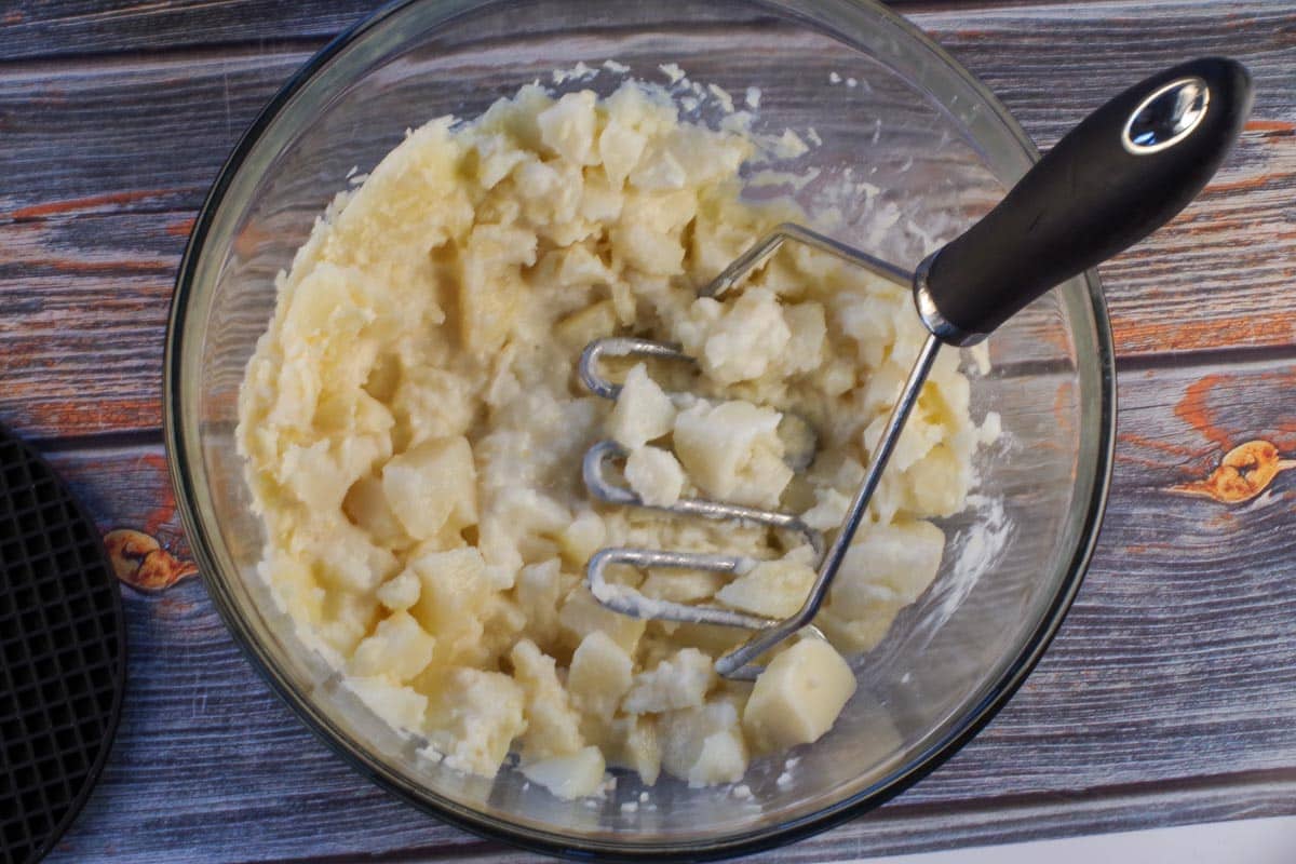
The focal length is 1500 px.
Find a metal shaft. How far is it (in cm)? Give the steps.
Pixel: (848, 525)
Edges: (741, 675), (941, 343)
Size in the image = √((941 − 741)² + (675 − 343)²) = 388 px
Actual size ≈ 10.1 cm
Distance from the camera = focal length × actual size ÷ size in the image = 1500 × 10.1 ÷ 388 = 39.0 cm
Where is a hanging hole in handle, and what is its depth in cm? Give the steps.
Pixel: (1166, 117)
Edges: (1125, 148), (1206, 85)
Size in the image = √((1206 − 1125)² + (148 − 85)²) = 103 px
Actual size ≈ 2.1 cm
Distance from the camera = focal length × actual size ÷ size in the image = 1500 × 2.1 ÷ 103 = 30.6 cm
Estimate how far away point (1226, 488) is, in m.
0.474
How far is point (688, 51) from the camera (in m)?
0.422
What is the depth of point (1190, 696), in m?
0.472
